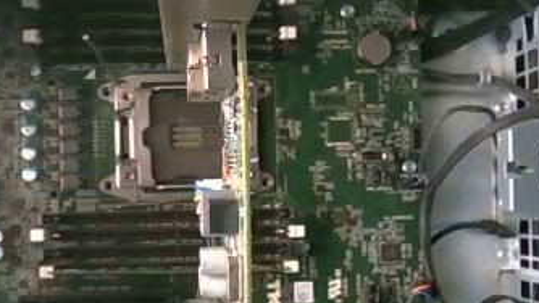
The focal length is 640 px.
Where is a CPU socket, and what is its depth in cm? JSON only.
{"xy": [170, 139], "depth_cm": 37.6}
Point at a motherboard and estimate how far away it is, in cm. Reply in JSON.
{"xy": [58, 224], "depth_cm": 37.2}
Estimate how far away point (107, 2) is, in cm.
37.6
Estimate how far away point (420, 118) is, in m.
0.384
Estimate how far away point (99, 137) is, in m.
0.376
